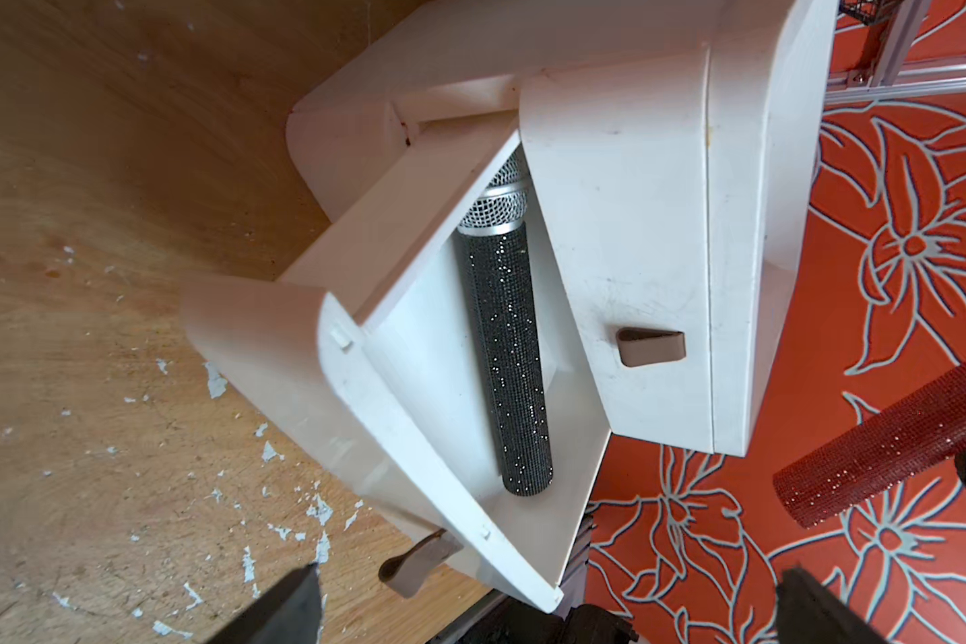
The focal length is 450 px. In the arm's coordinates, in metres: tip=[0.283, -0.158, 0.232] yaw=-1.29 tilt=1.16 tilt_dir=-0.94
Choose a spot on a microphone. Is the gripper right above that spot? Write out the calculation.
Microphone: pixel (492, 229)
Going straight down, the gripper lands at: (64, 429)
Offset right in the image: about 0.129 m
Offset up in the image: about 0.079 m
Image right, in the arm's axes = (cos(yaw), sin(yaw)) = (cos(-1.29), sin(-1.29)) = (0.277, -0.961)
Image up, in the arm's axes = (-sin(yaw), cos(yaw)) = (0.961, 0.277)
Move = offset right * image right + offset up * image up = 0.129 * (0.277, -0.961) + 0.079 * (0.961, 0.277) = (0.112, -0.102) m
Goal = tip + move = (0.283, -0.158) + (0.112, -0.102) = (0.395, -0.260) m
Distance to move = sqrt(0.112^2 + (-0.102)^2) = 0.151 m
Lined up (within 0.02 m)? 0.151 >= 0.02, so no
